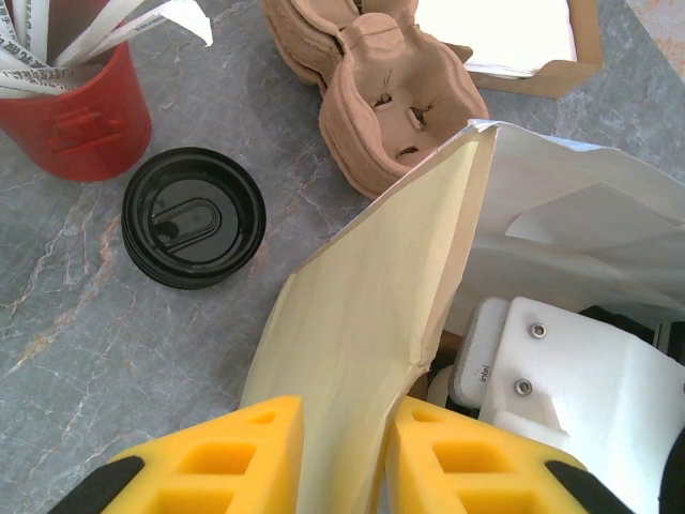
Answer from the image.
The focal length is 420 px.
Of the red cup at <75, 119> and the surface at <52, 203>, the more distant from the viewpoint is the surface at <52, 203>.
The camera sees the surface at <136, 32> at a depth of 7.7 inches.
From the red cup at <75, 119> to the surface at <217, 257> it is 4.5 inches.
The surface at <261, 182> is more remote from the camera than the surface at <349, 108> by 2.7 inches.
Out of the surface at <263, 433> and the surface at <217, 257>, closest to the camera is the surface at <263, 433>.
